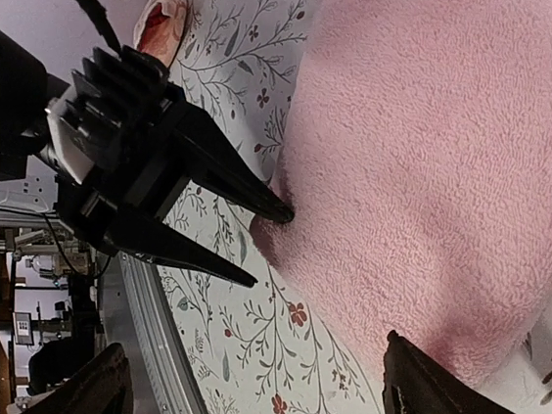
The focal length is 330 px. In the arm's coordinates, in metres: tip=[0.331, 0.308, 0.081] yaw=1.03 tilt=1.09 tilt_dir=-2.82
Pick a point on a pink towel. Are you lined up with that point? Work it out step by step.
Pink towel: pixel (420, 173)
Going straight down, the gripper lands at: (373, 326)
Error right in the image ≈ 0.027 m
Error up in the image ≈ 0.060 m
Image right, in the arm's axes = (cos(yaw), sin(yaw)) = (cos(1.03), sin(1.03)) = (0.515, 0.857)
Image up, in the arm's axes = (-sin(yaw), cos(yaw)) = (-0.857, 0.515)
Move = error right × image right + error up × image up = 0.027 × (0.515, 0.857) + 0.060 × (-0.857, 0.515) = (-0.038, 0.054) m
Goal = tip + move = (0.331, 0.308) + (-0.038, 0.054) = (0.293, 0.362) m
Distance to move = √((-0.038)² + 0.054²) = 0.066 m
Lined up (within 0.02 m)? 0.066 ≥ 0.02, so no
